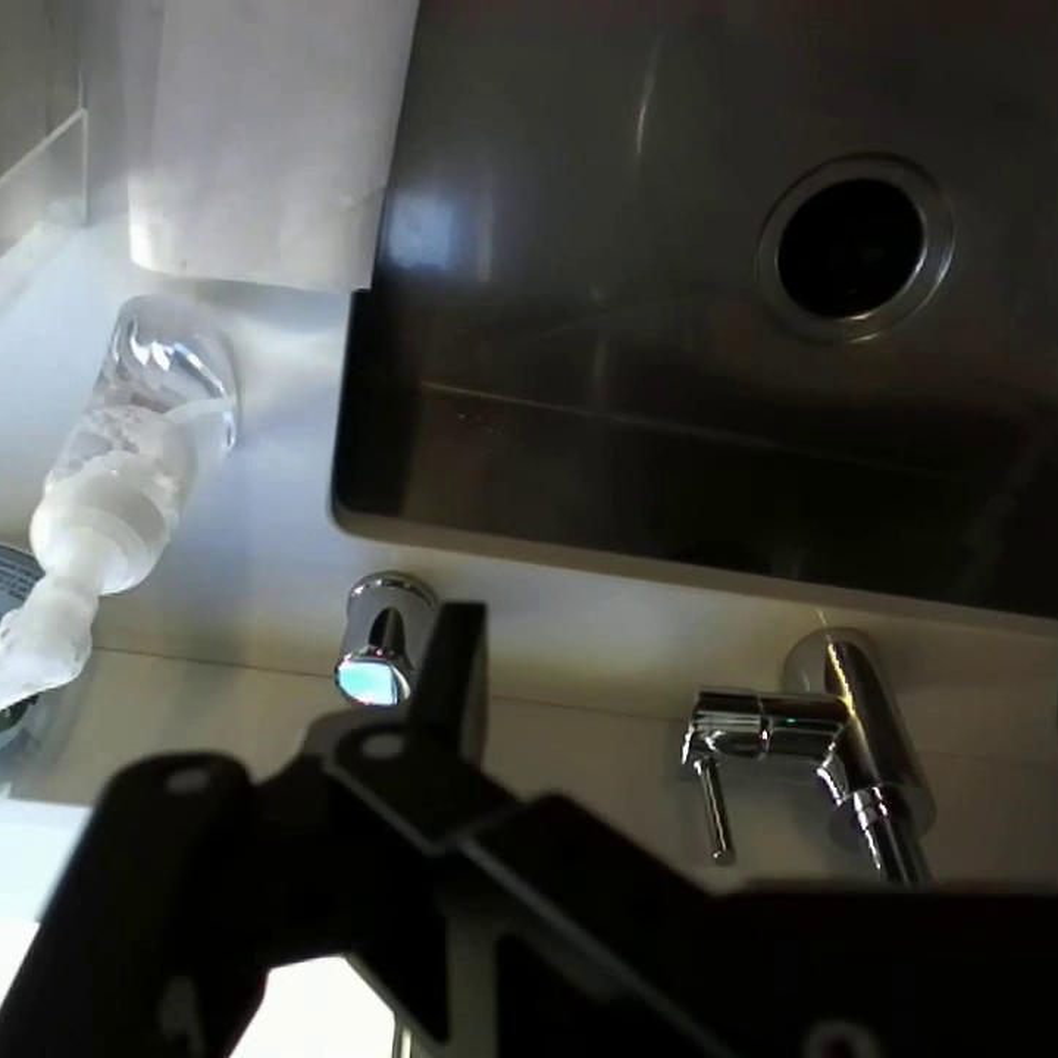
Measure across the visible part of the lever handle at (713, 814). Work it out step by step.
Actual span ≈ 5.2 cm
Edge pixels: (700, 755), (724, 864)
Apparent span = √((724 - 700)² + (864 - 755)²) = 112 px
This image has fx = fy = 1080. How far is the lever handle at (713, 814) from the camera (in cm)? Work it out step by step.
Depth = focal length × actual span / apparent span = 1080 × 5.2 / 112 = 50.1 cm
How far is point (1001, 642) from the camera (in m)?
0.61
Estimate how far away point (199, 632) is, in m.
0.57
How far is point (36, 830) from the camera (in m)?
0.51
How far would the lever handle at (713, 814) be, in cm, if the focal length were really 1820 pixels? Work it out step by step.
Depth = focal length × actual span / apparent span = 1820 × 5.2 / 112 = 84.5 cm
